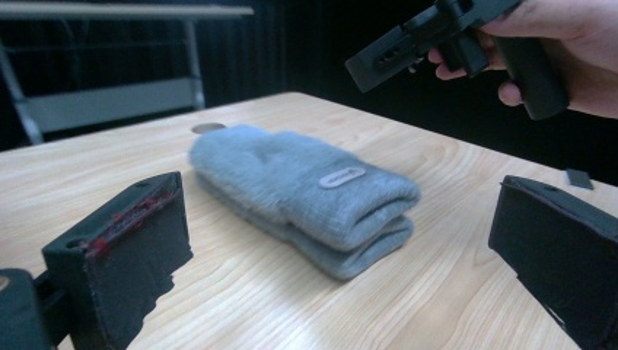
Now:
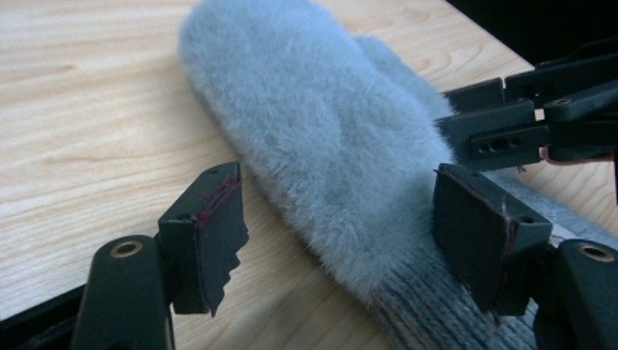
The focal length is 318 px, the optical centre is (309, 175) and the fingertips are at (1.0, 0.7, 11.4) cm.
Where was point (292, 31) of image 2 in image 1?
[235, 135]
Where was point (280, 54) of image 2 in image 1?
[231, 144]
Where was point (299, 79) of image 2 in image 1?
[239, 149]
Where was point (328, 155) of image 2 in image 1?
[256, 171]
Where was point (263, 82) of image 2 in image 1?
[225, 156]
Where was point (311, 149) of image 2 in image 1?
[248, 171]
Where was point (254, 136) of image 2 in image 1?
[223, 177]
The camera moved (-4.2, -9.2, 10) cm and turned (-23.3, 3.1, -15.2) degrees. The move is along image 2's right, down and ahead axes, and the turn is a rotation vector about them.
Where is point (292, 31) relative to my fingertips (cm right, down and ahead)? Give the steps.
Match in image 1: (235, 135)
Lens distortion: small
With the camera's turn undone = (235, 135) rotated by (23.3, -3.1, 15.2) degrees = (237, -38)
Disparity in y = -38 - 31 = -69 px
Pixels from centre = -38 - 175 = -213 px
Depth = (focal length * move down - pixels from centre * move ahead) / disparity = (318 * (-9.2) - (-213) * 10) / (-69) = (-2925.6 - (-2130)) / (-69) = -795.6 / (-69) = 11.5 cm
Right of the camera = (x - centre x) * depth / focal length = (292 - 309) * 11.5 / 318 = -0.6 cm
Down from the camera = (y - centre y) * depth / focal length = (31 - 175) * 11.5 / 318 = -5.2 cm
Offset = (right, down, depth) - fingertips = (-0.6, -5.2, 11.5) - (1.0, 0.7, 11.4) = (-1.6, -5.9, 0.1) cm
Between the fingers? no
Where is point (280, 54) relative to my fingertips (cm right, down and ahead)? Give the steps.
Match in image 1: (231, 144)
Lens distortion: small
With the camera's turn undone = (231, 144) rotated by (23.3, -3.1, 15.2) degrees = (231, -27)
Disparity in y = -27 - 54 = -81 px
Pixels from centre = -27 - 175 = -202 px
Depth = (focal length * move down - pixels from centre * move ahead) / disparity = (318 * (-9.2) - (-202) * 10) / (-81) = (-2925.6 - (-2020)) / (-81) = -905.6 / (-81) = 11.2 cm
Right of the camera = (x - centre x) * depth / focal length = (280 - 309) * 11.2 / 318 = -1.0 cm
Down from the camera = (y - centre y) * depth / focal length = (54 - 175) * 11.2 / 318 = -4.3 cm
Offset = (right, down, depth) - fingertips = (-1.0, -4.3, 11.2) - (1.0, 0.7, 11.4) = (-2.0, -5.0, -0.2) cm
Between the fingers? no
